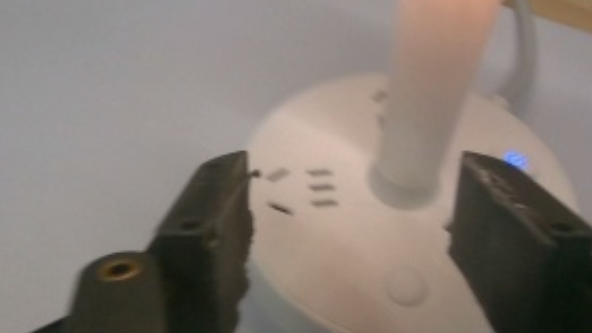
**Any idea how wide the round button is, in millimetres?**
Around 11 millimeters

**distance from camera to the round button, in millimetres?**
Around 133 millimeters

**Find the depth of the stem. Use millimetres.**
Around 111 millimeters

